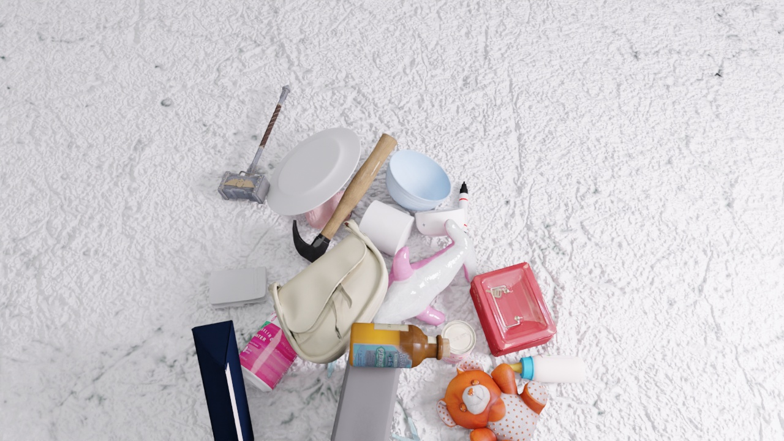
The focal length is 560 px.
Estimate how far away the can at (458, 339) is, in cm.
107.1
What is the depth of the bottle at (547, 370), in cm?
106.6
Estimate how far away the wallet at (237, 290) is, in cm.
113.5
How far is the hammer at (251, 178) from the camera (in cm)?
127.9
